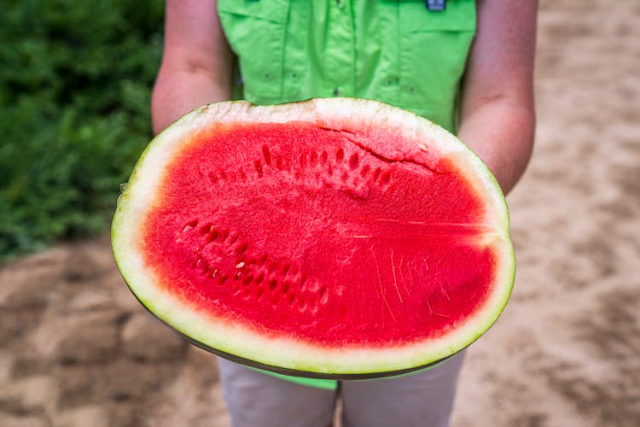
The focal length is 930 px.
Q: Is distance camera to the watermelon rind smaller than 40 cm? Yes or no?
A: no
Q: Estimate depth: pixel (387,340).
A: Pixel (387,340) sits about 80.0 cm away.
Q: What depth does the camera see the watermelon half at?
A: It's about 83.0 cm away.
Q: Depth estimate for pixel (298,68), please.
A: Estimated at 100.9 cm.
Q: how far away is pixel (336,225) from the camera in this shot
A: About 83.3 cm from the camera.
